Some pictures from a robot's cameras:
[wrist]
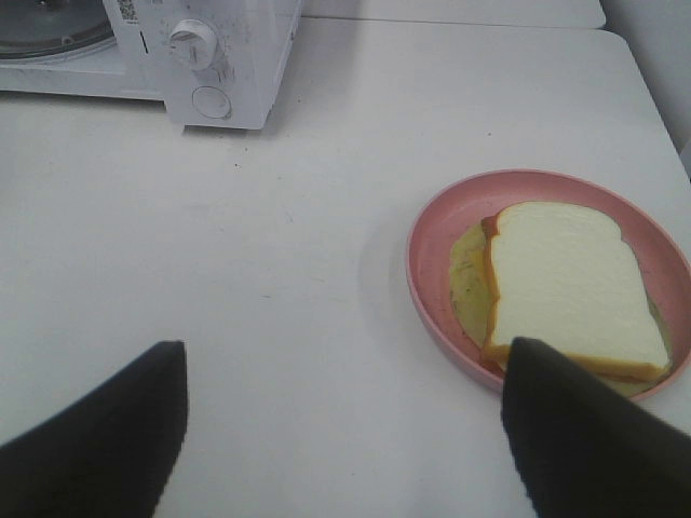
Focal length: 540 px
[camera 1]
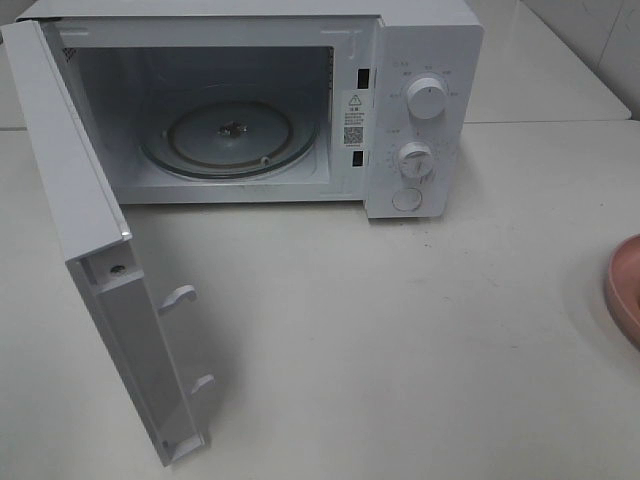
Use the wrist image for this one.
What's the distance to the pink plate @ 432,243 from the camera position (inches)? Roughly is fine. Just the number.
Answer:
17
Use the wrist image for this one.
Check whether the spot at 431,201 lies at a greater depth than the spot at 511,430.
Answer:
yes
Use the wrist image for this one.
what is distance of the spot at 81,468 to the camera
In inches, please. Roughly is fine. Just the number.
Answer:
3
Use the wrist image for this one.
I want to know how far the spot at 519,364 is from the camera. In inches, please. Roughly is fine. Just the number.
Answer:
4
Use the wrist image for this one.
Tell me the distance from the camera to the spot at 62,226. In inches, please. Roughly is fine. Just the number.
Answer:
18
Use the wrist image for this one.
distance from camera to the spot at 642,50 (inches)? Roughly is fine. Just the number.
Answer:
26
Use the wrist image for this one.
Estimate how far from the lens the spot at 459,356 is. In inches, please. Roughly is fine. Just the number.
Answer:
14
